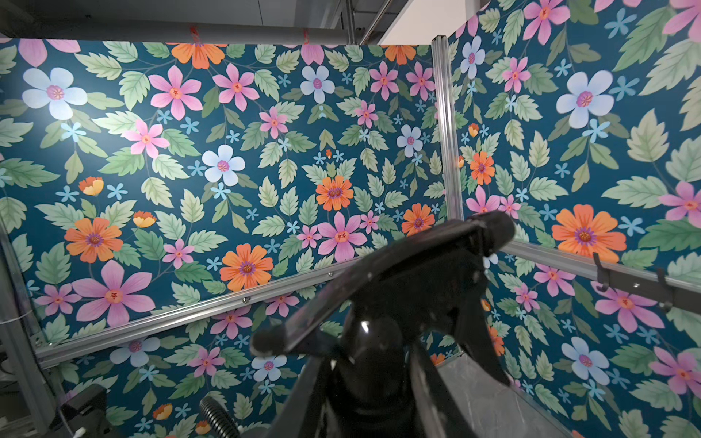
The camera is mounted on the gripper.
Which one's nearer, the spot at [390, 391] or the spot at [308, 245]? Between the spot at [390, 391] and the spot at [308, 245], the lens is nearest to the spot at [390, 391].
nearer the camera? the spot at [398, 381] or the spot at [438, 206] For the spot at [398, 381] versus the spot at [438, 206], closer to the camera is the spot at [398, 381].
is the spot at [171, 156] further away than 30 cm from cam Yes
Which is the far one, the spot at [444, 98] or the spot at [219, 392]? Between the spot at [444, 98] and the spot at [219, 392], the one lying at greater depth is the spot at [444, 98].
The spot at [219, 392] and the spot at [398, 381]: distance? The distance separating the spot at [219, 392] and the spot at [398, 381] is roughly 75 cm.
